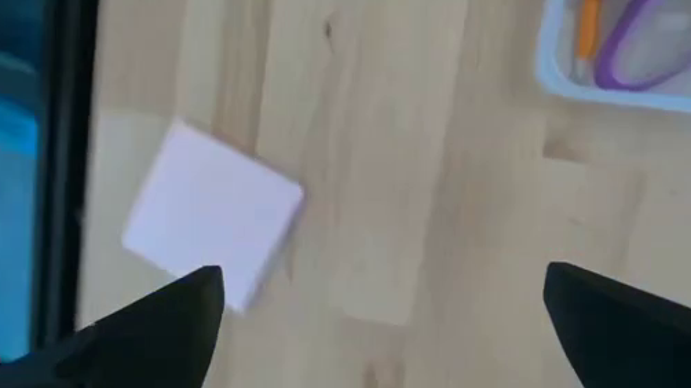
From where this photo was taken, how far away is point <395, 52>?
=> 219 millimeters
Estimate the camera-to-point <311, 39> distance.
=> 223 millimeters
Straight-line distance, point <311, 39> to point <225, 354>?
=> 174 millimeters
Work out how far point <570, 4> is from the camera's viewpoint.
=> 201 millimeters
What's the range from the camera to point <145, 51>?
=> 234 millimeters
